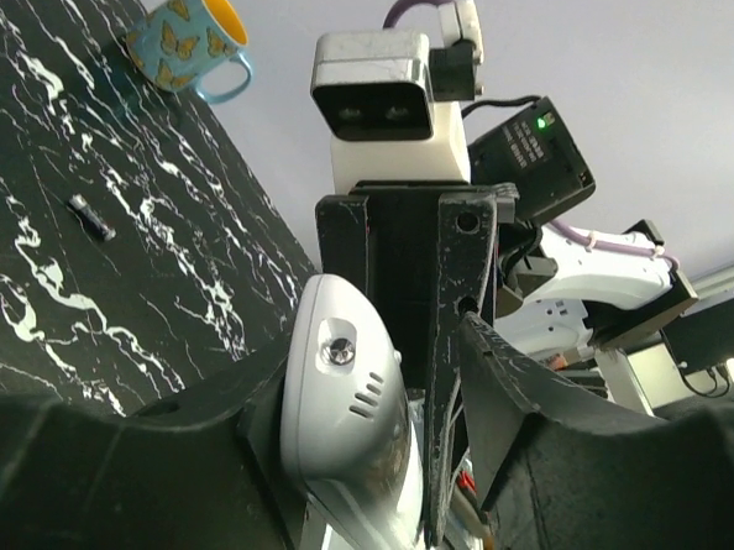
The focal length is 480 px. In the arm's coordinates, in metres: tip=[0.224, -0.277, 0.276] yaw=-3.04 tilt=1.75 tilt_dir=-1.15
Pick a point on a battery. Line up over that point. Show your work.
Battery: at (90, 216)
Where the gripper would land: left of the image
Gap right in the image ≈ -0.066 m (measured parallel to the ground, though from here the point appears right of the landing spot)
Gap up in the image ≈ 0.244 m
Image right, in the arm's axes = (cos(yaw), sin(yaw)) = (cos(-3.04), sin(-3.04)) = (-0.995, -0.101)
Image up, in the arm's axes = (-sin(yaw), cos(yaw)) = (0.101, -0.995)
Move = gap right × image right + gap up × image up = -0.066 × (-0.995, -0.101) + 0.244 × (0.101, -0.995) = (0.090, -0.236) m
Target = tip + move = (0.224, -0.277) + (0.090, -0.236) = (0.314, -0.513) m
Length of the move = √(0.090² + (-0.236)²) = 0.253 m
Lined up before moving (within 0.02 m)? 0.253 ≥ 0.02, so no
